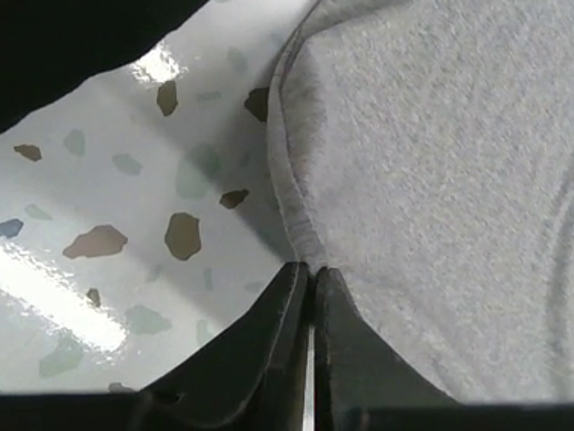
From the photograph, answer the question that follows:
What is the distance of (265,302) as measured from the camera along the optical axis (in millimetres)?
114

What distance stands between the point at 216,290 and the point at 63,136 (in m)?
0.093

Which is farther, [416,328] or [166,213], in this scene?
[416,328]

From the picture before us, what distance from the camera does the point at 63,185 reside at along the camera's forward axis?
0.710ft

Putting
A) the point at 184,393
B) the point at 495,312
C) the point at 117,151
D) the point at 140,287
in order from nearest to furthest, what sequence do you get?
the point at 184,393 < the point at 117,151 < the point at 140,287 < the point at 495,312

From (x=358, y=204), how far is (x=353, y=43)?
7.8 centimetres

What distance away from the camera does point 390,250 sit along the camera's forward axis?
1.012 feet

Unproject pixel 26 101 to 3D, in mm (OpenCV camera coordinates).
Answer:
(-52, -23, 123)

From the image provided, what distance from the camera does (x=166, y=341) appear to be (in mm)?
260

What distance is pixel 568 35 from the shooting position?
0.329 meters

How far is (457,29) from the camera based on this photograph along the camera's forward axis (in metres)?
0.281

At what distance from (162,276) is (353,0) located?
141mm

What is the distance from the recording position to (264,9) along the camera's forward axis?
9.17 inches

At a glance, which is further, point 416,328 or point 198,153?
point 416,328

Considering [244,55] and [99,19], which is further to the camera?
[244,55]

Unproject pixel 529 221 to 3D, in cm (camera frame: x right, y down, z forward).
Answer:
(15.3, 0.4, 36.4)

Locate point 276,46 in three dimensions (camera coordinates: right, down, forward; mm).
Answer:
(-4, -69, 241)

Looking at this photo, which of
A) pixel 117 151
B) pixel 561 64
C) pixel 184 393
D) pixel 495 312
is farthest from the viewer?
pixel 495 312

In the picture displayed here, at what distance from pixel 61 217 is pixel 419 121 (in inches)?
6.63

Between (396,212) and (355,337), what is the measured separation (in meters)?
0.213

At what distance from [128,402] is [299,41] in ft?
0.730

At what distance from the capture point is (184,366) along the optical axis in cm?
8.7

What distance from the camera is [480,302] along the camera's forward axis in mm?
364
